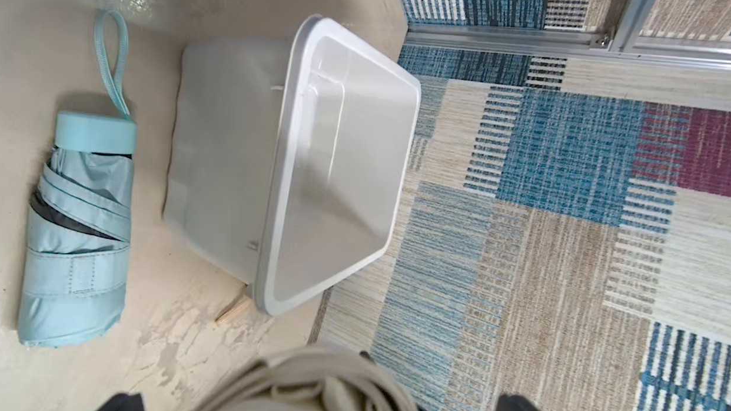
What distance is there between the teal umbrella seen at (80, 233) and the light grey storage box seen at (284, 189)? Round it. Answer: Around 14 cm
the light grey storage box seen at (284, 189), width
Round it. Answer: Around 20 cm
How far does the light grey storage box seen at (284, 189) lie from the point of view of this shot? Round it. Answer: Around 27 cm
